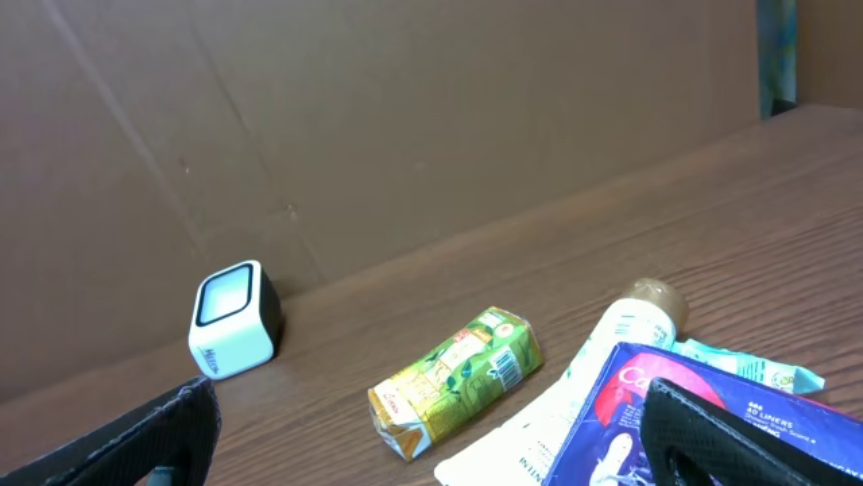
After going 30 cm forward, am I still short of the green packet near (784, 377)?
no

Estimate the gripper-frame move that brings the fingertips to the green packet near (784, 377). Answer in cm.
Measured from the fingertips in the gripper's frame, the green packet near (784, 377) lies 19.5 cm right, 9.5 cm down and 11.5 cm forward.

